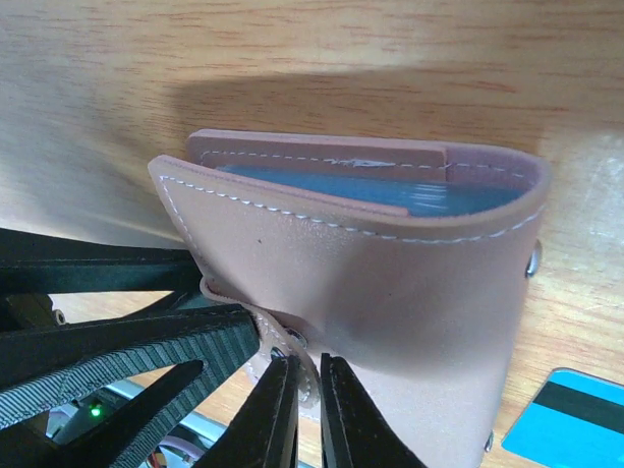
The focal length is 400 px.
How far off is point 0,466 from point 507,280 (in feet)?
0.354

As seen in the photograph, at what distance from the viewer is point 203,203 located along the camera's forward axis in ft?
0.268

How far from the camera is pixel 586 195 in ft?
0.212

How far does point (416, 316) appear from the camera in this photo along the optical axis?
0.072 meters

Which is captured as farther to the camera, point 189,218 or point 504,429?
point 504,429

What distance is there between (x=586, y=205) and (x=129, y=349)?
3.57 inches

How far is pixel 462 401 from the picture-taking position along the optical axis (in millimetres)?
89

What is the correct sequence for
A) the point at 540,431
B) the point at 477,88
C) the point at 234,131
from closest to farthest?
the point at 477,88
the point at 234,131
the point at 540,431

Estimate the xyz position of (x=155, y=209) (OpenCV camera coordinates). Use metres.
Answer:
(-0.048, -0.008, 0.122)

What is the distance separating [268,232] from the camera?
0.077m

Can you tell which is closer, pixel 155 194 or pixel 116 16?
pixel 116 16

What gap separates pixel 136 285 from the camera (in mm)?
115

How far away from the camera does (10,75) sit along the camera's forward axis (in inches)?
4.26

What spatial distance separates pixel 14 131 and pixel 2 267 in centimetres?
5.4

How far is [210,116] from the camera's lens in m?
0.088

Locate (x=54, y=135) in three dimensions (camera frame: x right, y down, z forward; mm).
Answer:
(-78, -30, 119)

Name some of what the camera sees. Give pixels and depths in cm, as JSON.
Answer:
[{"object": "card holder", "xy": [371, 289], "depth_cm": 7.2}]
